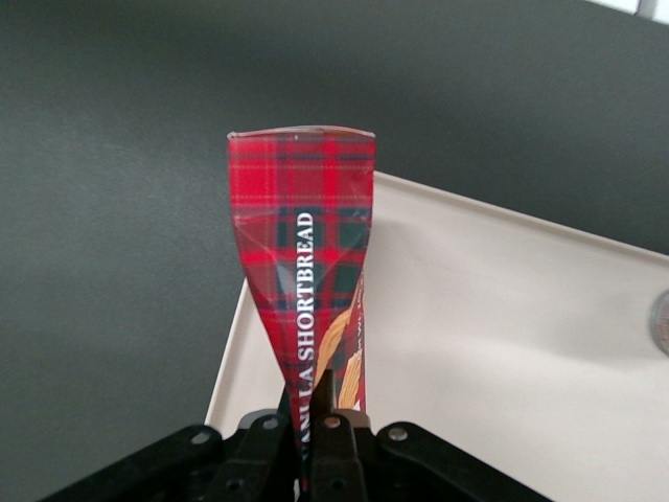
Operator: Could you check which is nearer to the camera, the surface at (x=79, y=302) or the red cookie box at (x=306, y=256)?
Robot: red cookie box at (x=306, y=256)
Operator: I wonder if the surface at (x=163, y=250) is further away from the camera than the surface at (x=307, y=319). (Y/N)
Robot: Y
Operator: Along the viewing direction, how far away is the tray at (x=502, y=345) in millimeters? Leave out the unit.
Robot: 288
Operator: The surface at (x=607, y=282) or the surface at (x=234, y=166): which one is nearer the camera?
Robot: surface at (x=234, y=166)
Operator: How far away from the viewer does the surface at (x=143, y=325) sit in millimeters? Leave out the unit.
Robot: 274
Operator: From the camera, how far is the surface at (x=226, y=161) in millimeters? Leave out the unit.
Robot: 283
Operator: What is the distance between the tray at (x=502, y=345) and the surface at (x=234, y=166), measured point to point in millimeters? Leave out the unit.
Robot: 244
